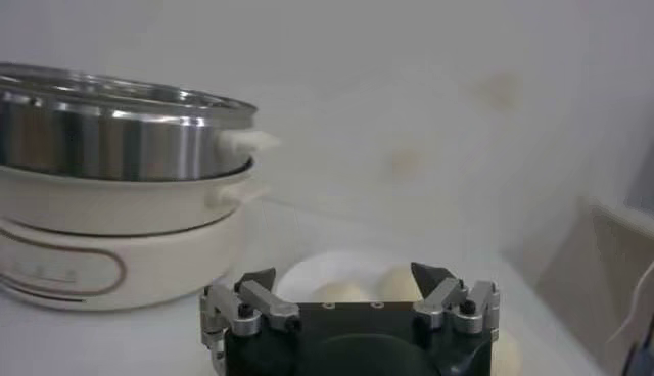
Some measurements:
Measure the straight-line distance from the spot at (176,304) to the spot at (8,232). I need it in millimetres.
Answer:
They're about 166 millimetres apart.
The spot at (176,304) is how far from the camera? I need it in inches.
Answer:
Somewhere near 15.0 inches.
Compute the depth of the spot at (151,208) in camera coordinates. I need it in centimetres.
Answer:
About 30.4 centimetres from the camera.
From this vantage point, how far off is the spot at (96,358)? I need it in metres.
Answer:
0.293 metres.
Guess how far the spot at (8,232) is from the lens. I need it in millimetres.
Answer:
Approximately 289 millimetres.
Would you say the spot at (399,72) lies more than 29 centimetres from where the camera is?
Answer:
yes
